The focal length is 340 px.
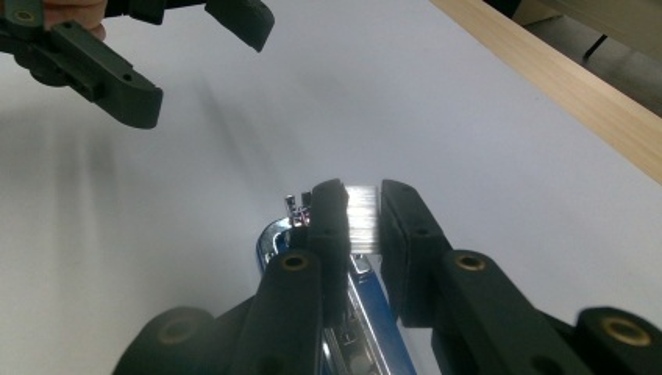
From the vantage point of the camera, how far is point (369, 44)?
342 mm

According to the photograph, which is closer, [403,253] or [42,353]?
[403,253]

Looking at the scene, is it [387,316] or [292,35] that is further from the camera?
[292,35]

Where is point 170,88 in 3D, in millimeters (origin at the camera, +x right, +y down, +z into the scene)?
(-141, -87, 298)

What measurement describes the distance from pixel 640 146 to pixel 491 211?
177 mm

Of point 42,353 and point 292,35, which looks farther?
point 292,35

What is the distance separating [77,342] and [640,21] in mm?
1505

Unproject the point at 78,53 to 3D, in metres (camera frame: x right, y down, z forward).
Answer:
(-0.087, -0.046, 0.116)

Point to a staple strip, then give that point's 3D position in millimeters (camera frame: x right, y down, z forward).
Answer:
(359,216), at (8, 8, 92)

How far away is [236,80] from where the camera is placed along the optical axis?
304 millimetres

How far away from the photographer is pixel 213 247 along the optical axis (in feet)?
0.659

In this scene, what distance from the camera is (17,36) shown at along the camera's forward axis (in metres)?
0.119

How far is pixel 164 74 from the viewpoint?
31.1cm

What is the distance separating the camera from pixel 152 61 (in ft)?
1.064

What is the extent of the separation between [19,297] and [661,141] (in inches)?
18.47

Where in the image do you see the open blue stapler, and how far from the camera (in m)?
(375,328), 0.154 m

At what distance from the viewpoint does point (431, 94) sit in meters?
0.291

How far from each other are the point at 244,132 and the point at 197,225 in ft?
0.283

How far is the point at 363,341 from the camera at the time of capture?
0.461 feet
